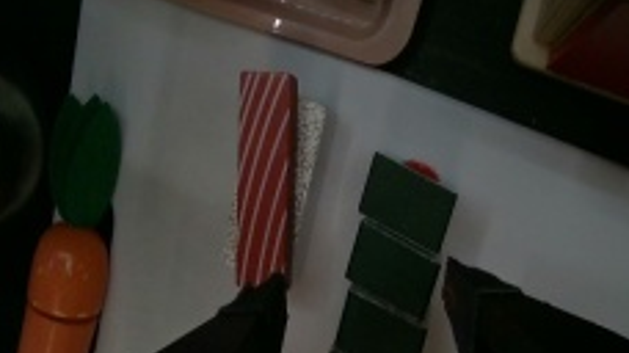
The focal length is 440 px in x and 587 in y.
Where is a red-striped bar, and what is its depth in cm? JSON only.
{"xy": [266, 175], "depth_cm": 20.3}
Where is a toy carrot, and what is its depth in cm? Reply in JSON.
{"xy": [62, 315], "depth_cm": 24.2}
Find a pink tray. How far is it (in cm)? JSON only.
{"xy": [238, 9], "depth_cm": 22.9}
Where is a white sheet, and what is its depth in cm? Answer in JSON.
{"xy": [155, 260], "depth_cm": 25.9}
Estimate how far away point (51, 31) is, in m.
0.265
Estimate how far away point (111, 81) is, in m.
0.255
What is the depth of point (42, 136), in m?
0.254
